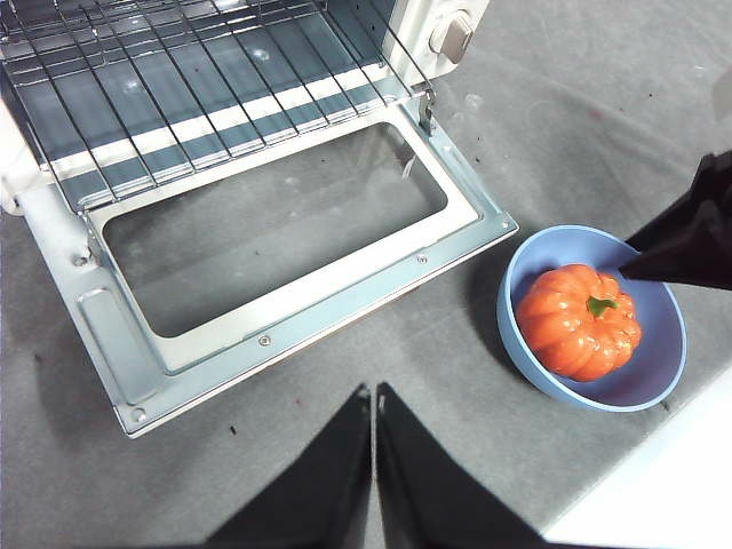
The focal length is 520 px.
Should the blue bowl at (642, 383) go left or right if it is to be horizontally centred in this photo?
Left
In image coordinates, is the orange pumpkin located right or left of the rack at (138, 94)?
Right
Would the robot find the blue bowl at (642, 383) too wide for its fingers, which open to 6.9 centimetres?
Yes
